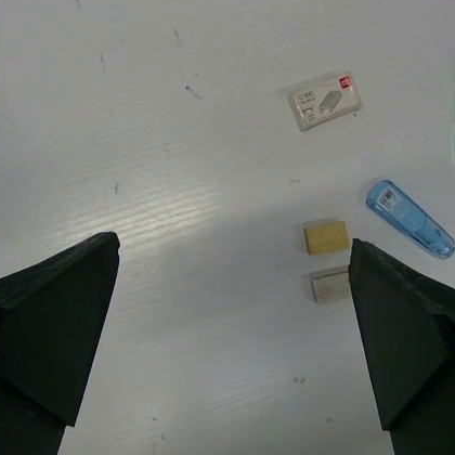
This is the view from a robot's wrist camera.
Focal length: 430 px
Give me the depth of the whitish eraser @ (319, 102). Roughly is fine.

~34 centimetres

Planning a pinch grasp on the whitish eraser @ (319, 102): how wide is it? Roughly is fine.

~3 centimetres

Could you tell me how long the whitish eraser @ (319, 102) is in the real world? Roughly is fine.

~5 centimetres

